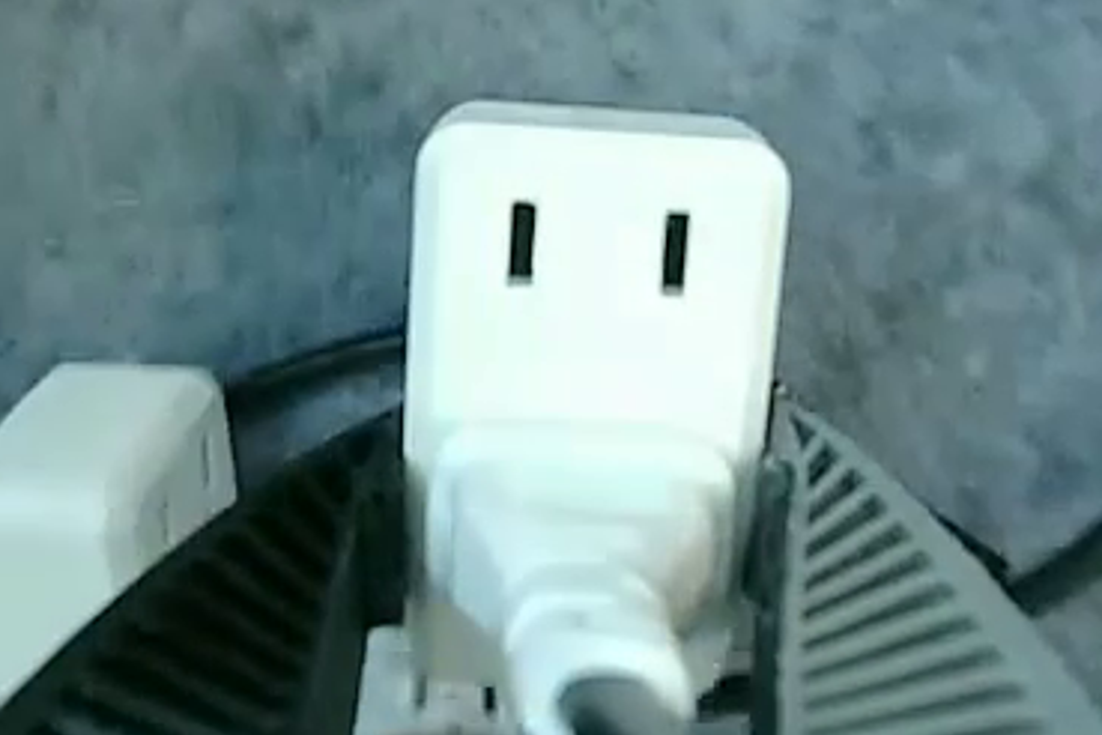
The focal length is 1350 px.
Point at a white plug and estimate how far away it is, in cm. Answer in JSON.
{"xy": [598, 246], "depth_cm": 11.5}
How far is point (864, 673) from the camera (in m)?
0.093
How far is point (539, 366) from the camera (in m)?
0.118
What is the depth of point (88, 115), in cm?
16.2
